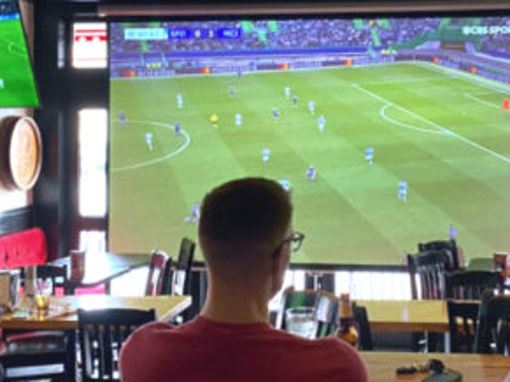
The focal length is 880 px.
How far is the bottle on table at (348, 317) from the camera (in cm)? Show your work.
Endpoints: (344, 293), (351, 345)
True span ~ 22.5 cm
Span in the image = sqrt((351 - 344)**2 + (345 - 293)**2) = 52 px
Distance from the camera = focal length * true span / span in the image = 880 * 22.5 / 52 = 380.8 cm
